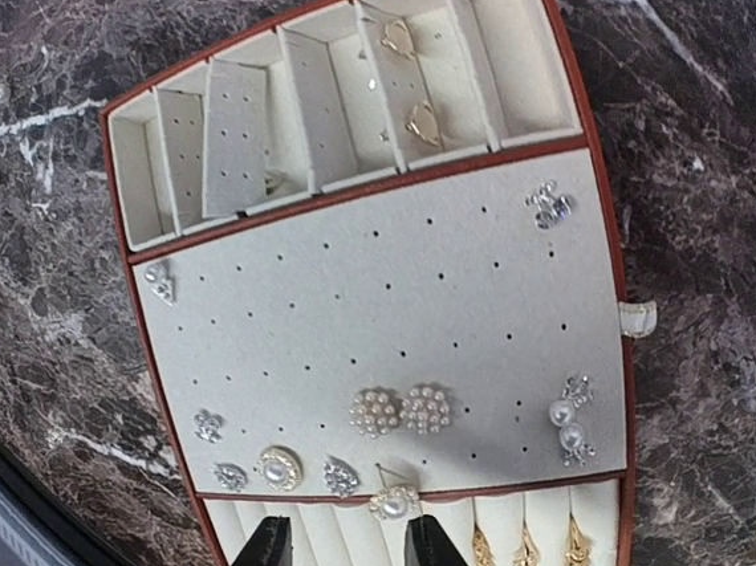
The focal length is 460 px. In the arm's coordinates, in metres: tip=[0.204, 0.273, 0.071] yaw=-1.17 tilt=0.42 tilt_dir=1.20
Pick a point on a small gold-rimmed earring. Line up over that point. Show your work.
Small gold-rimmed earring: pixel (393, 503)
Spot straight below the gripper: (387, 462)
Error right in the picture ~ 0.002 m
Error up in the picture ~ -0.014 m
Picture right, in the arm's axes = (cos(yaw), sin(yaw)) = (cos(-1.17), sin(-1.17)) = (0.390, -0.921)
Picture up, in the arm's axes = (-sin(yaw), cos(yaw)) = (0.921, 0.390)
Move = error right * picture right + error up * picture up = 0.002 * (0.390, -0.921) + (-0.014) * (0.921, 0.390) = (-0.012, -0.007) m
New position = tip + move = (0.204, 0.273) + (-0.012, -0.007) = (0.192, 0.266) m
Distance to move = sqrt((-0.012)**2 + (-0.007)**2) = 0.014 m
Lined up to begin with (within 0.02 m)? 0.014 < 0.02, so yes
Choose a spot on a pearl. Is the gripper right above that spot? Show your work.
Pearl: pixel (561, 411)
Spot straight below the gripper: (387, 462)
Error right in the picture ~ 0.047 m
Error up in the picture ~ 0.021 m
Picture right, in the arm's axes = (cos(yaw), sin(yaw)) = (cos(-1.17), sin(-1.17)) = (0.390, -0.921)
Picture up, in the arm's axes = (-sin(yaw), cos(yaw)) = (0.921, 0.390)
Move = error right * picture right + error up * picture up = 0.047 * (0.390, -0.921) + 0.021 * (0.921, 0.390) = (0.038, -0.035) m
New position = tip + move = (0.204, 0.273) + (0.038, -0.035) = (0.242, 0.238) m
Distance to move = sqrt(0.038**2 + (-0.035)**2) = 0.052 m
Lined up (within 0.02 m)? 0.052 >= 0.02, so no
